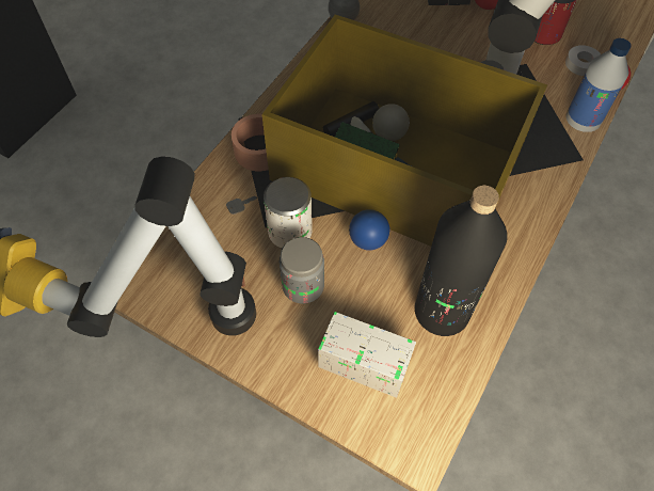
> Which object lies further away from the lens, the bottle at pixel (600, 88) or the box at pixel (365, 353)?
the bottle
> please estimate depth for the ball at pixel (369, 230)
100.5 cm
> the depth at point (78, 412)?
174.4 cm
